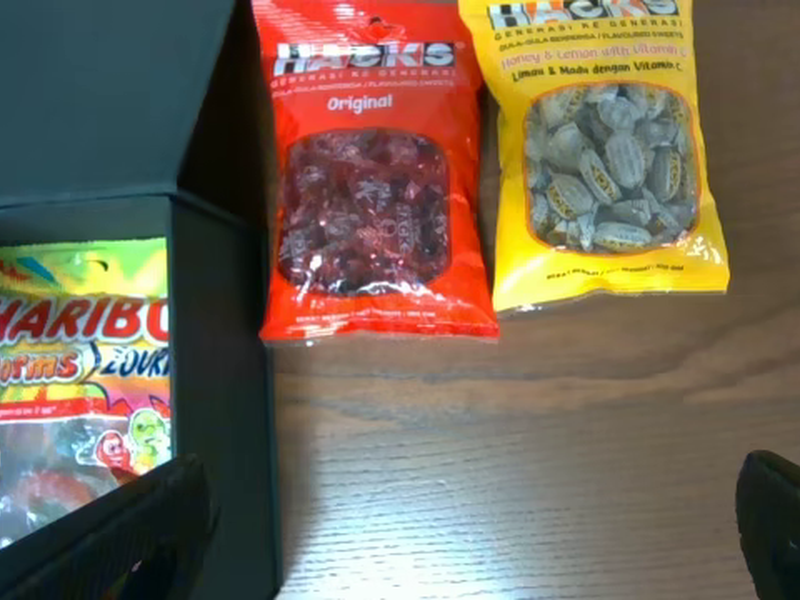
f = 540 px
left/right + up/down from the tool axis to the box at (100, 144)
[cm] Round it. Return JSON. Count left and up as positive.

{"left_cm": 14, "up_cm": 4}

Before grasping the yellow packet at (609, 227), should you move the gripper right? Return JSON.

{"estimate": true}

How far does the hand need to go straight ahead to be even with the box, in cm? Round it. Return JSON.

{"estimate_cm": 14}

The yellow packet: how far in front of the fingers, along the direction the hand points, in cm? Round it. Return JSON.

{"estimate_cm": 16}

